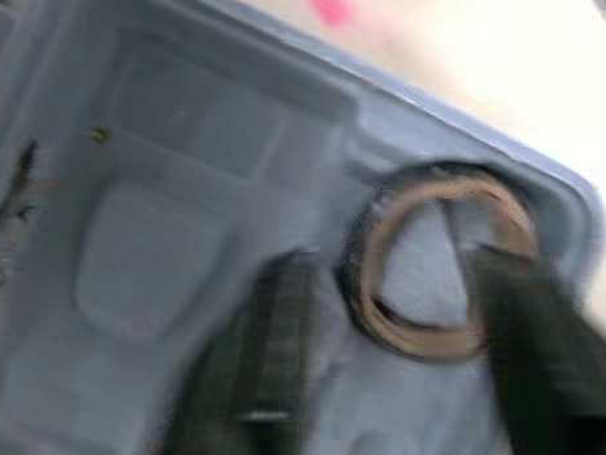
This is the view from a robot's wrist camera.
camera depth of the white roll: white roll not found
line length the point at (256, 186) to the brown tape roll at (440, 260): 42 mm
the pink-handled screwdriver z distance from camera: not in frame
